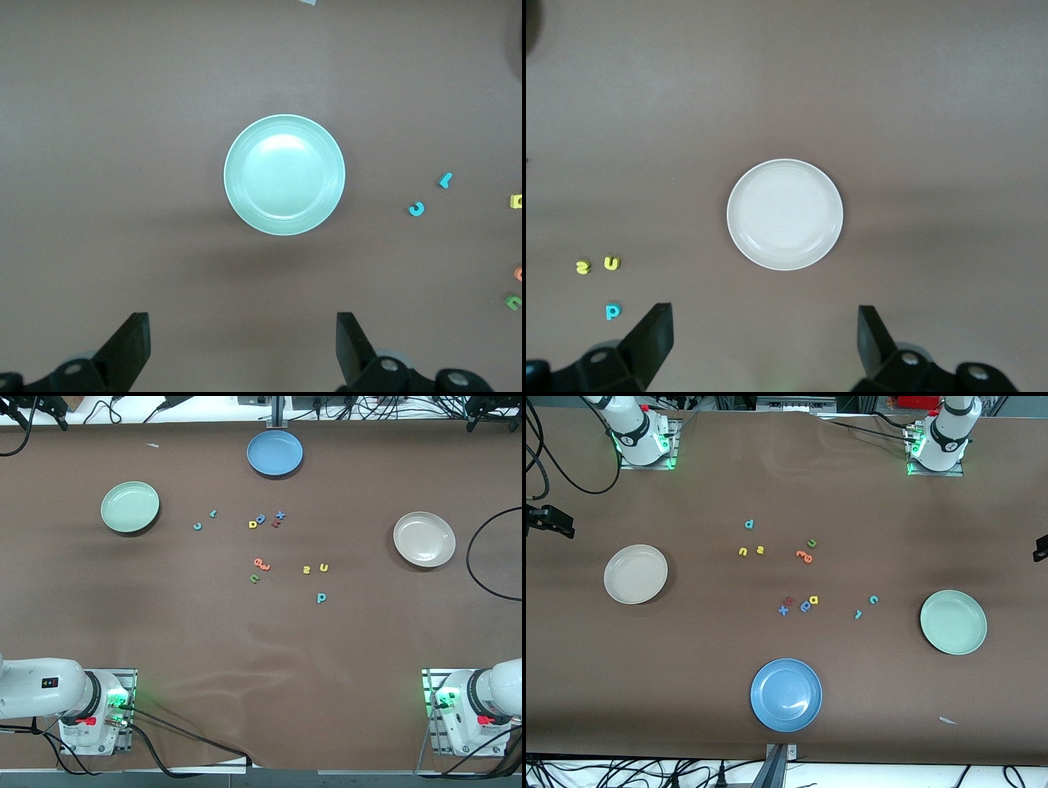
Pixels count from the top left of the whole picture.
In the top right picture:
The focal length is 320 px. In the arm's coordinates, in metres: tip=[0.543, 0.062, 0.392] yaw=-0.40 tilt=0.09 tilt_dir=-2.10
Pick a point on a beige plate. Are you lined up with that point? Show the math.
Beige plate: at (785, 215)
Going straight down, the gripper lands at: (782, 185)
Error right in the picture: about 0.003 m
Error up in the picture: about -0.053 m
Picture right, in the arm's axes = (cos(yaw), sin(yaw)) = (cos(-0.40), sin(-0.40)) = (0.921, -0.389)
Picture up, in the arm's axes = (-sin(yaw), cos(yaw)) = (0.389, 0.921)
Move = error right * picture right + error up * picture up = 0.003 * (0.921, -0.389) + (-0.053) * (0.389, 0.921) = (-0.018, -0.050) m
New position = tip + move = (0.543, 0.062) + (-0.018, -0.050) = (0.525, 0.012) m
Length of the move = sqrt((-0.018)^2 + (-0.050)^2) = 0.053 m
Lined up (within 0.02 m)? 0.053 >= 0.02, so no
